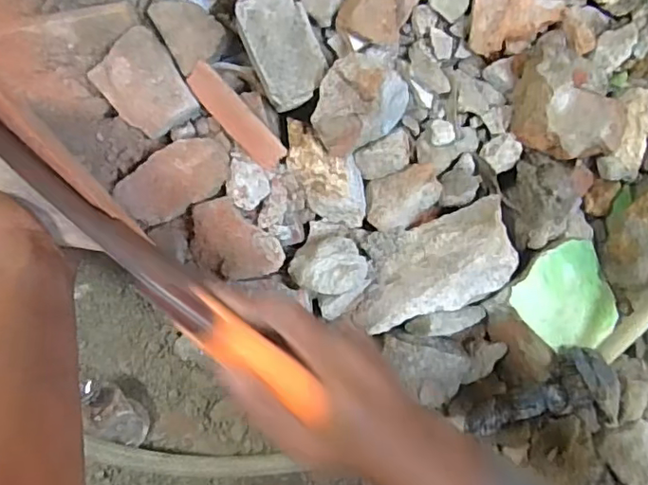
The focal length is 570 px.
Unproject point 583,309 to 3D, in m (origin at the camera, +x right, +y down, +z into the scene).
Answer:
(0.286, 0.073, 0.641)

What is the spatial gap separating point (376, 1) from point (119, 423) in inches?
20.44

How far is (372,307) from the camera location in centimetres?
62.6

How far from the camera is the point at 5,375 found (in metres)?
0.297

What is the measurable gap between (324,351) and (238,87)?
382 millimetres

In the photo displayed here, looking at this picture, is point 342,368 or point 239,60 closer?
point 342,368

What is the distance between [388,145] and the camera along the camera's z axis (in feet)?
2.046

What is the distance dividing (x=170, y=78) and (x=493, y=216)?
1.213ft

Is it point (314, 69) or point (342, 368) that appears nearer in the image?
point (342, 368)

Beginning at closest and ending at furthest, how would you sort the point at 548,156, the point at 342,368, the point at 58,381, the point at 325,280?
the point at 58,381
the point at 342,368
the point at 325,280
the point at 548,156

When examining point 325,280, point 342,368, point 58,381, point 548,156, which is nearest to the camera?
point 58,381

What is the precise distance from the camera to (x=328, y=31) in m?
0.634

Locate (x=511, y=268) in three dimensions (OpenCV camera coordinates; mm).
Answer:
(197, 26, 607)

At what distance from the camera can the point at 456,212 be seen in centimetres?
65.4

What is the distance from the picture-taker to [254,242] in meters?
0.603

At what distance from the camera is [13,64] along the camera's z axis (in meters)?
0.595

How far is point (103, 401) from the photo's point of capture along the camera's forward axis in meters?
0.584

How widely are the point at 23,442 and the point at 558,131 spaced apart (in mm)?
561

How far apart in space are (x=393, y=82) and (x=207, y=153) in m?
0.207

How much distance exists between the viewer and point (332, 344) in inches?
14.08

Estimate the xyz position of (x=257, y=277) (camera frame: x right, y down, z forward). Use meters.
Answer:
(-0.073, 0.037, 0.626)

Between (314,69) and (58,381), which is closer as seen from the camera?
(58,381)

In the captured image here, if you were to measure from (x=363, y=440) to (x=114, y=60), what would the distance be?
1.502ft
